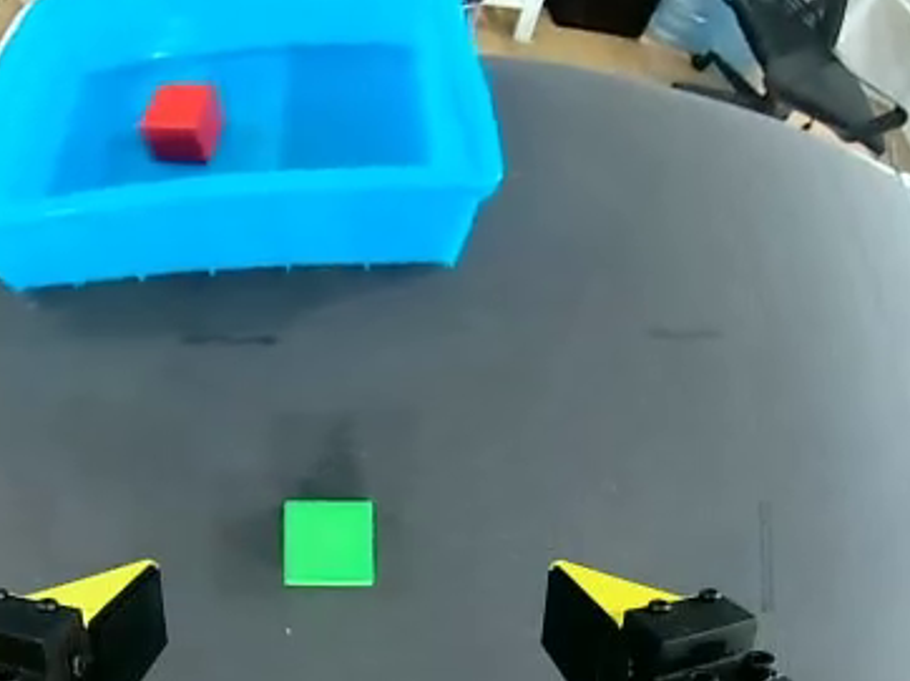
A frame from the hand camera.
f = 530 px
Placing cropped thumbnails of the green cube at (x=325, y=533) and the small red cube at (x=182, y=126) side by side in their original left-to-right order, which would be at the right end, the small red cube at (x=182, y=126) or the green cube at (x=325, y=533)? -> the green cube
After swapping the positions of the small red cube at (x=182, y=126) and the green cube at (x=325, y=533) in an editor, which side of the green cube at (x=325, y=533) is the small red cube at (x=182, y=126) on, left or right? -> right
